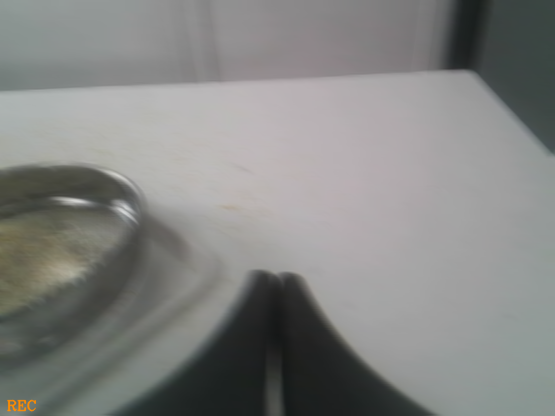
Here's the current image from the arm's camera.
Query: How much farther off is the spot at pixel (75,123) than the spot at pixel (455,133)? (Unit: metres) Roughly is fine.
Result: Roughly 0.08 m.
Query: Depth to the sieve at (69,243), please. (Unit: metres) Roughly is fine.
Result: Roughly 0.37 m.
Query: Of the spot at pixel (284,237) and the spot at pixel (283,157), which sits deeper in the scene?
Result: The spot at pixel (283,157).
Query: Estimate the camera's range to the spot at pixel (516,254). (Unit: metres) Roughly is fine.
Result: Roughly 0.35 m.
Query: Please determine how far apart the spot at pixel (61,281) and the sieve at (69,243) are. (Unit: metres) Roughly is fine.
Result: Roughly 0.04 m.
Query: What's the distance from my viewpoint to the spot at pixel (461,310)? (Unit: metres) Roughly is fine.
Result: Roughly 0.31 m.
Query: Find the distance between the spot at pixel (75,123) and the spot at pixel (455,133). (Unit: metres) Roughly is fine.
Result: Roughly 0.50 m.
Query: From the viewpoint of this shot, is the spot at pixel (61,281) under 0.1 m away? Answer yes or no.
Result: No.
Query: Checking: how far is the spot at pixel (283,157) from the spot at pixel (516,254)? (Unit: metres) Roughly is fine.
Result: Roughly 0.25 m.
